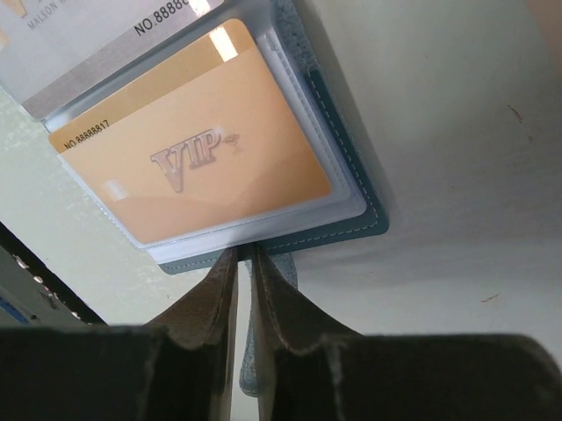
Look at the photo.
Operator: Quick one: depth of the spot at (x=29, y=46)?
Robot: 4.1 in
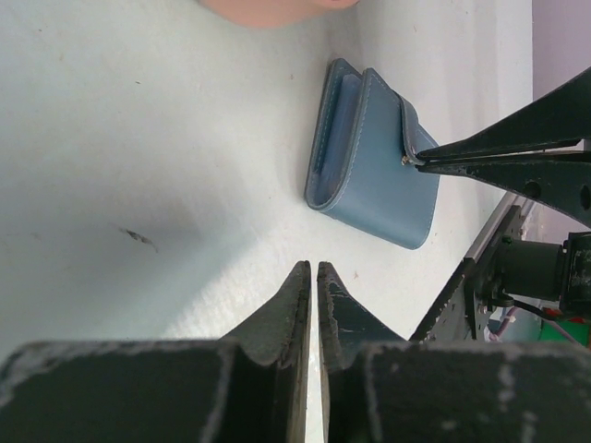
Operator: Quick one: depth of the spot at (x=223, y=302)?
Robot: 6.2 in
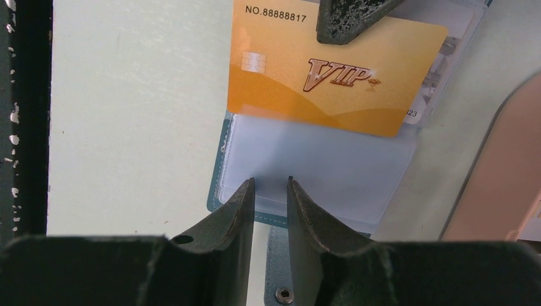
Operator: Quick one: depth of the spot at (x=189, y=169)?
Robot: 6.1 in
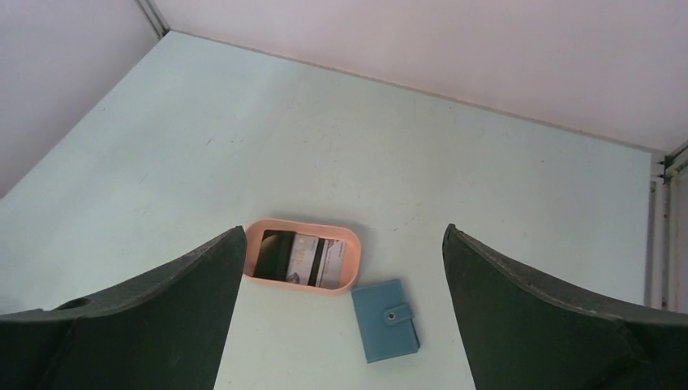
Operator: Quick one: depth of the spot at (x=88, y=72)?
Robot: 31.6 in
